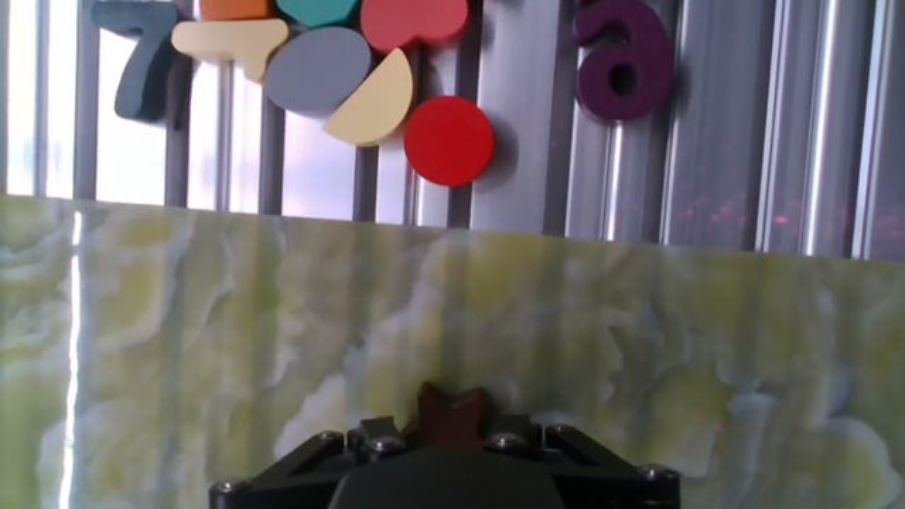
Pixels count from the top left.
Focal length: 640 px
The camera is 10.4 in above the table.
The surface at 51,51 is 0.0 in above the table.
